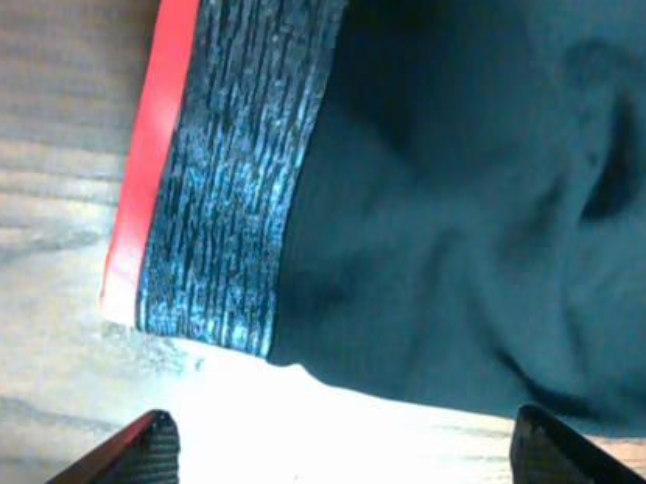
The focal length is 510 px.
I'd like the distance from the camera to the surface at x=270, y=167. (Unit: centimeters)
Answer: 14.7 centimetres
What's farther from the viewpoint: the surface at x=198, y=422 or the surface at x=16, y=122?
Answer: the surface at x=198, y=422
Give me the depth of the surface at x=214, y=455. (Unit: centimeters)
Answer: 17.7 centimetres
The surface at x=72, y=422 is how far from the surface at x=214, y=455 in centimeters?
Answer: 4.8 centimetres
